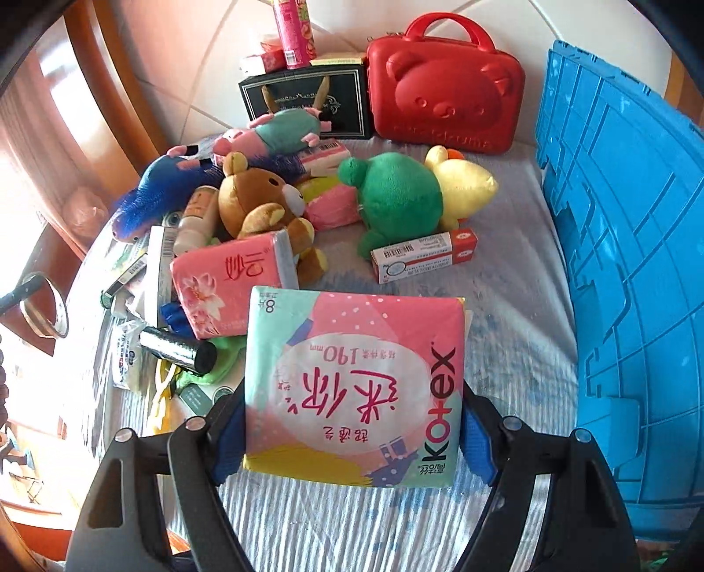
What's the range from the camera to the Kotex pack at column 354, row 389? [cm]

Looks like 8.4 cm.

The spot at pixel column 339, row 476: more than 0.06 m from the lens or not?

Yes.

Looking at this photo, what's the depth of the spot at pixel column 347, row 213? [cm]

It's roughly 36.9 cm from the lens.

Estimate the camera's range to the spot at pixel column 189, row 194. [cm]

The depth is 32.3 cm.

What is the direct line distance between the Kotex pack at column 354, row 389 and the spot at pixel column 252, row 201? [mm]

approx 271 mm

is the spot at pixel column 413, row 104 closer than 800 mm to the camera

Yes.

